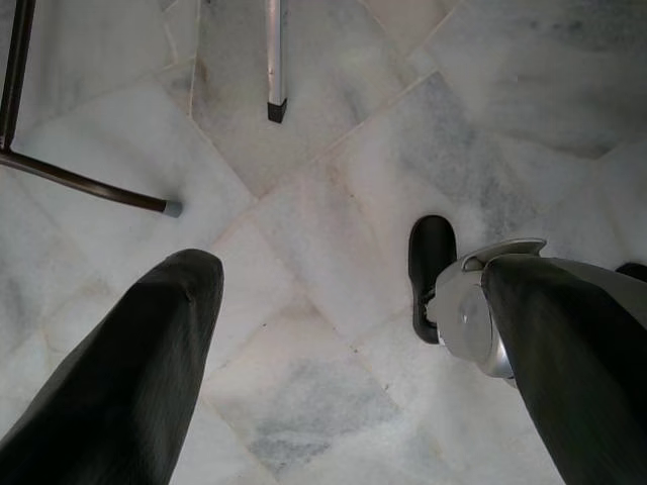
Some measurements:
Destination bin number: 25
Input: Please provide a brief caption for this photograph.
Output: Gripper above a tiled floor
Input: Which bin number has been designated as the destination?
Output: Bin 25
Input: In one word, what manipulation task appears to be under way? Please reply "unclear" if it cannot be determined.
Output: Unclear
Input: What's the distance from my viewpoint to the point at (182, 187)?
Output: about 632 millimetres
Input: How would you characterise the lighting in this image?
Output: Dim and uneven
